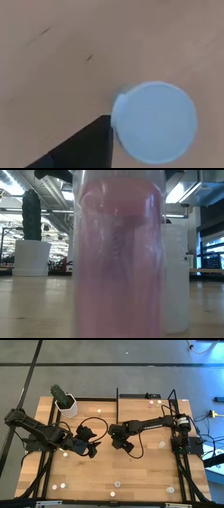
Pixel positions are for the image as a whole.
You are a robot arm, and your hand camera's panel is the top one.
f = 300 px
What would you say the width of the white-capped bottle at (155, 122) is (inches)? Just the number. 1.0
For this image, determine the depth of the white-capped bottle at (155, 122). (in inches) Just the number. 3.8
